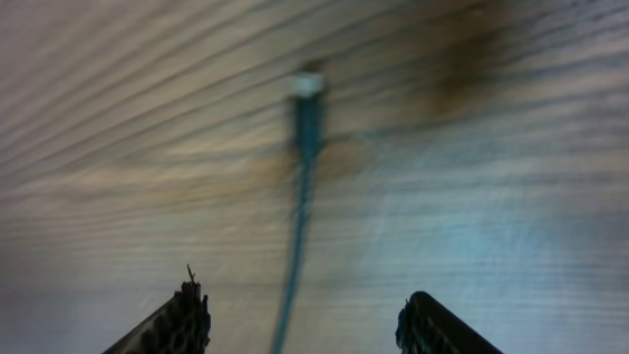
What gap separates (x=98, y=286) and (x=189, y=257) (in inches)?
3.21

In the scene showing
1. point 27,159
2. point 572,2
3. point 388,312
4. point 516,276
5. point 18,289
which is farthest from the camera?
point 18,289

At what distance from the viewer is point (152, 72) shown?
13.8 centimetres

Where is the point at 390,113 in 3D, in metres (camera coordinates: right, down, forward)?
(0.025, -0.021, 0.119)

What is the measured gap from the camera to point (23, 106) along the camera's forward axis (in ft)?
0.542

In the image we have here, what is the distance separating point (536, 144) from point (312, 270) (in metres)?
0.100

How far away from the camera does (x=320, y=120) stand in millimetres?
127

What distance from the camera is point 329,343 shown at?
0.182 metres

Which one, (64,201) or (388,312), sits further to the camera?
(64,201)

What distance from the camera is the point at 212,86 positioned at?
133mm

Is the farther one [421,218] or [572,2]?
[421,218]

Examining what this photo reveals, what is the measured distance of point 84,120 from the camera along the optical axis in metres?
0.159

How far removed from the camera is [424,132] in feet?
0.390

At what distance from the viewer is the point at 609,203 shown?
11.3cm

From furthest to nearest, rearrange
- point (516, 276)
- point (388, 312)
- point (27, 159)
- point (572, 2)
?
1. point (27, 159)
2. point (388, 312)
3. point (516, 276)
4. point (572, 2)

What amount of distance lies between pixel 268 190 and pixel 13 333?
285 millimetres

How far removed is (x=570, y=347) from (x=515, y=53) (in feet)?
0.391

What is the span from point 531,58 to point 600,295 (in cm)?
9.0

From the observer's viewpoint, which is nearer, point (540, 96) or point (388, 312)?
point (540, 96)

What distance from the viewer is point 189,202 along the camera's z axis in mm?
164

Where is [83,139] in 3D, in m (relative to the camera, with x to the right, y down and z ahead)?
(-0.106, -0.017, 0.164)

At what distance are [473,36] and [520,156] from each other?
4.1 cm

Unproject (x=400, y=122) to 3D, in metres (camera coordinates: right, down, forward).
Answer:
(0.028, -0.018, 0.120)
